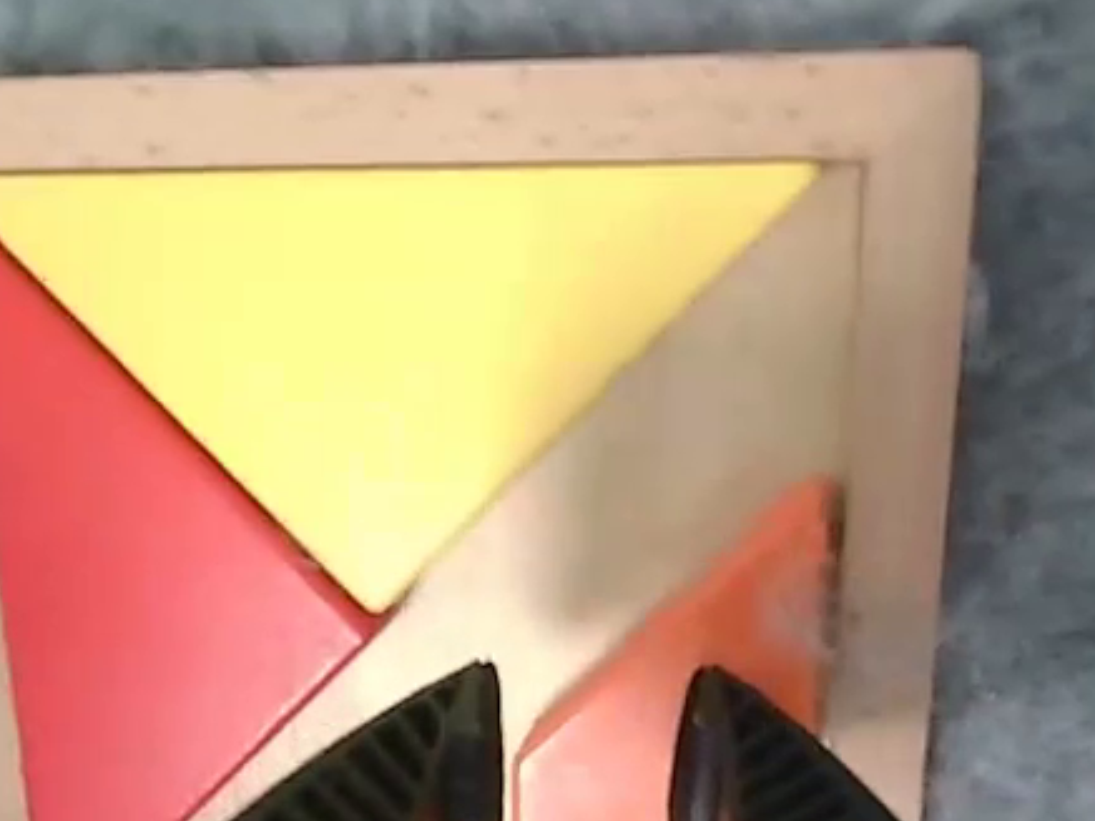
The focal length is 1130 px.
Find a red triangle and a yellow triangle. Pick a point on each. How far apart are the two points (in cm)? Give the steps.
Red triangle: at (172, 623), depth ≈ 15.2 cm
Yellow triangle: at (372, 340), depth ≈ 13.6 cm
Difference in the image plane ≈ 4.6 cm
Depth difference = 15.2 - 13.6 = 1.6 cm
Distance = √(difference in the image plane² + depth difference²) = √(4.6² + 1.6²) = 4.9 cm
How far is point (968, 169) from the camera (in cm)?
11.4
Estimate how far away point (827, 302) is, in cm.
12.4
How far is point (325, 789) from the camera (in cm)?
10.6
